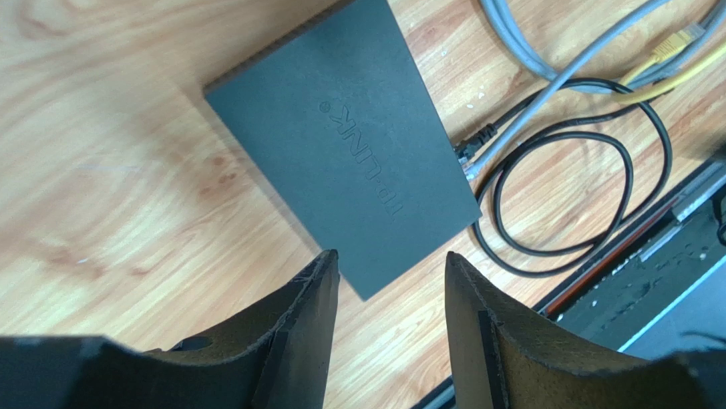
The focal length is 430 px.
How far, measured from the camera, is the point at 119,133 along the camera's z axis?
0.221 m

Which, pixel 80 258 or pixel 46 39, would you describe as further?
pixel 80 258

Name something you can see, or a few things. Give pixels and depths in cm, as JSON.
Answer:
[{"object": "black plug", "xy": [471, 146], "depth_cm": 27.7}]

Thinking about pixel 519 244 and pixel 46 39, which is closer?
pixel 46 39

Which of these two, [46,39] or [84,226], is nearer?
[46,39]

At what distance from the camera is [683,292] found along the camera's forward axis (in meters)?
0.472

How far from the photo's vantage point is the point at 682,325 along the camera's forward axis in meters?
0.507

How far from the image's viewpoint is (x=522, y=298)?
0.382 metres

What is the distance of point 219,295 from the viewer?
0.905 ft

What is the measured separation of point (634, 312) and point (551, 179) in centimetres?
23.1

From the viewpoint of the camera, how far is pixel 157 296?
10.29 inches

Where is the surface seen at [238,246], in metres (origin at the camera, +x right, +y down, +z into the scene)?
(-0.074, 0.025, 0.267)

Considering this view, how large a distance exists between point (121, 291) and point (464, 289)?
21.9 centimetres

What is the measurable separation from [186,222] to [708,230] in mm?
511

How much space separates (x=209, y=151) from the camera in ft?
0.783

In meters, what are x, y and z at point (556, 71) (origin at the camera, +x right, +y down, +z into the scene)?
(0.133, -0.091, 0.288)

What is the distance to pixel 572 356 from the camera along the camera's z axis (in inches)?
2.54

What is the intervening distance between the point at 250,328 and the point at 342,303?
0.235 meters
